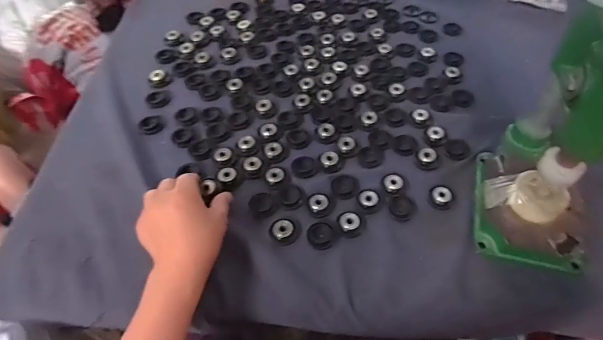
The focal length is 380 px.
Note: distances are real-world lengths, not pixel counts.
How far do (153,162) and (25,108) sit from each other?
67.7 centimetres

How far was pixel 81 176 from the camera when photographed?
0.501 meters

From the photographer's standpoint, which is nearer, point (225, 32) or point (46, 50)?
point (225, 32)

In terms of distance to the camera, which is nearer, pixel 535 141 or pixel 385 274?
pixel 385 274

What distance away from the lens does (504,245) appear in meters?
0.398

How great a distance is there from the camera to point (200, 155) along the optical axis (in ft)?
1.688

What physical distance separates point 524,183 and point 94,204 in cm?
49.6

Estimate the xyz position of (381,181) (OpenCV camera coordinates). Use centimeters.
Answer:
(10.1, 1.5, 47.6)

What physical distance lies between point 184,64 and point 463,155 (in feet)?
1.455

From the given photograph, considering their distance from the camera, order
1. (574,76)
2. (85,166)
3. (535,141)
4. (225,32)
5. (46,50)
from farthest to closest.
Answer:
(46,50) → (225,32) → (85,166) → (535,141) → (574,76)

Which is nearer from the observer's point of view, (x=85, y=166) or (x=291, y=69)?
(x=85, y=166)

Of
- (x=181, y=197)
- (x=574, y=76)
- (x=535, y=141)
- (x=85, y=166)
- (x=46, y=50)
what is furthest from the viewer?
(x=46, y=50)

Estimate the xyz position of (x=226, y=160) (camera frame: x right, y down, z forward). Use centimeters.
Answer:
(-9.6, -1.2, 50.8)

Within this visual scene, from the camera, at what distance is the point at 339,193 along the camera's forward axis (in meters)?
0.469

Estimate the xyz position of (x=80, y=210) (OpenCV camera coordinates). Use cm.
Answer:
(-25.8, 4.8, 47.6)

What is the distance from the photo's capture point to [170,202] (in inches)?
16.05

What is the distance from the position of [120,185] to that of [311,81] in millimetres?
297

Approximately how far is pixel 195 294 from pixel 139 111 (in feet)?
1.027

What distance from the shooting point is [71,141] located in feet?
1.748

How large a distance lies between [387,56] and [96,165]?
452 mm

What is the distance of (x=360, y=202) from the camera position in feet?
1.504

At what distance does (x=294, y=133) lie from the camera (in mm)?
531

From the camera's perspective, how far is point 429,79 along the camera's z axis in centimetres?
58.2
